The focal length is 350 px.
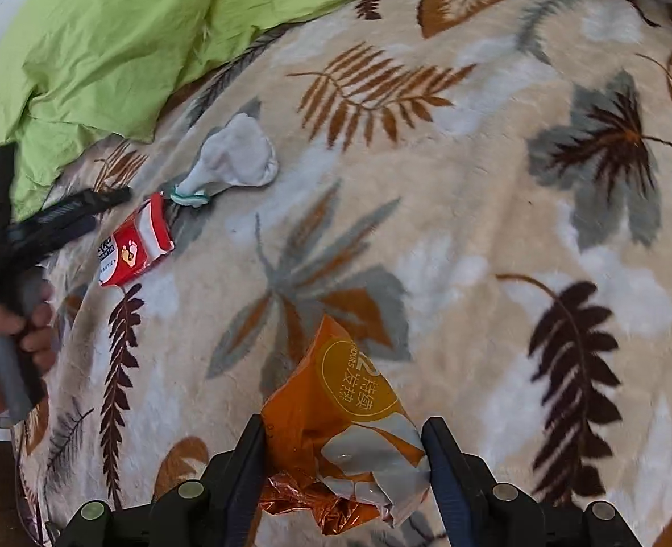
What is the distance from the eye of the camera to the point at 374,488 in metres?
0.087

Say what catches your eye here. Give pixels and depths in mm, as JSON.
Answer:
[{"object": "plush leaf-print bed blanket", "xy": [494, 177], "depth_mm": 204}, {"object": "crinkled orange foil wrapper", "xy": [346, 416], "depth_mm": 100}]

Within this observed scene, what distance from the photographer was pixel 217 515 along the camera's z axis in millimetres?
60

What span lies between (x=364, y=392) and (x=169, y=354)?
0.217m

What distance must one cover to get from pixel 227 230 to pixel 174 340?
10.1cm

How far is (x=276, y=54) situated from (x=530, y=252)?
1.147ft

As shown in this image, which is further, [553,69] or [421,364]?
[553,69]

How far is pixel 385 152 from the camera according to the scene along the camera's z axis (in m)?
0.245

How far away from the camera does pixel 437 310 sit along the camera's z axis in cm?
19.5

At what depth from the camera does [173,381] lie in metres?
0.255

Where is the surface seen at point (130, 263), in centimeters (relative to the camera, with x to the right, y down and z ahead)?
(-19.5, -1.6, 29.3)

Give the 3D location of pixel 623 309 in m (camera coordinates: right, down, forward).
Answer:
(0.165, 0.013, 0.150)

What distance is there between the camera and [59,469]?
0.290 m

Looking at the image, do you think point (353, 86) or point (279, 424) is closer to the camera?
point (279, 424)

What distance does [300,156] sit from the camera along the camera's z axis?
27.5 centimetres

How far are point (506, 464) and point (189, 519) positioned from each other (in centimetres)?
16.2

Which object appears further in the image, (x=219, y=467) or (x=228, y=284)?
(x=228, y=284)

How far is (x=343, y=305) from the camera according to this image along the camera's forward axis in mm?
222
